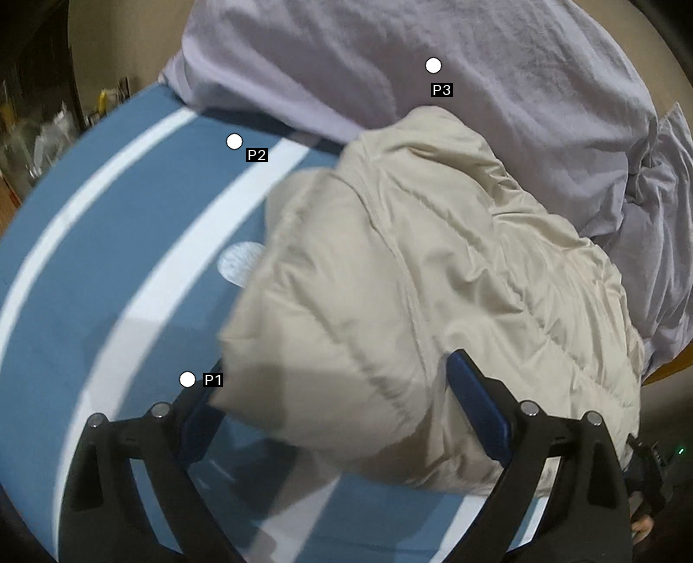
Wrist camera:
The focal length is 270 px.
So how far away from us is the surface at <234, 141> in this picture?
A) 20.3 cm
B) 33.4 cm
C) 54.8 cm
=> A) 20.3 cm
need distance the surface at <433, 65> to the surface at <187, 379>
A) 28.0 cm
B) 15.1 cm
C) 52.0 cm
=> A) 28.0 cm
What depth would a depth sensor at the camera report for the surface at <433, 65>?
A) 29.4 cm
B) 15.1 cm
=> B) 15.1 cm
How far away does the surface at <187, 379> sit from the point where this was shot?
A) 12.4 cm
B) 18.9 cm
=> A) 12.4 cm
